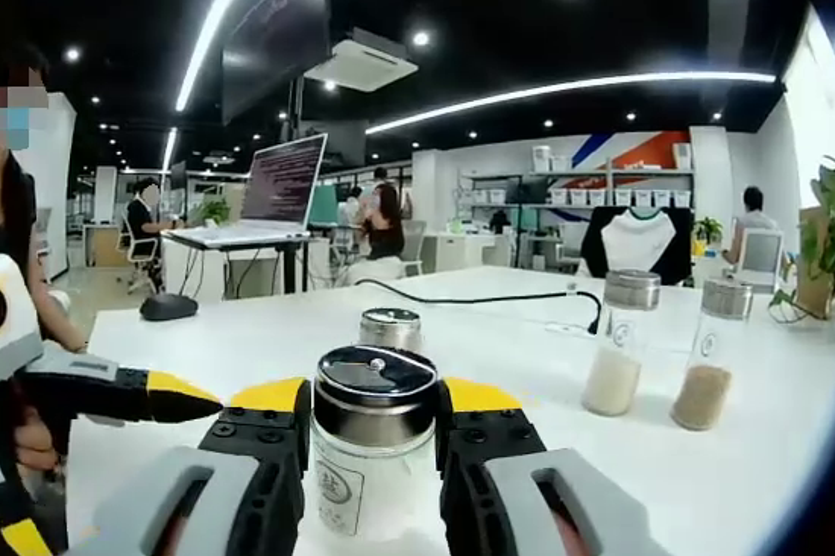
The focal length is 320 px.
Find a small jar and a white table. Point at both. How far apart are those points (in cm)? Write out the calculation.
Small jar: at (390, 328), depth ≈ 20.9 cm
White table: at (529, 328), depth ≈ 43.7 cm
Gap across the image ≈ 24.0 cm
Depth gap = 43.7 - 20.9 = 22.8 cm
Straight-line distance = sqrt(gap across the image^2 + depth gap^2) = sqrt(24.0^2 + 22.8^2) = 33.1 cm
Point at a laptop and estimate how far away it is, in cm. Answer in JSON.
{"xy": [278, 184], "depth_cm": 80.3}
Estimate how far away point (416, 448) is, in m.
0.093
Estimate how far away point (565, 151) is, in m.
4.571
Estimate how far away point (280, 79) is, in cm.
68.4
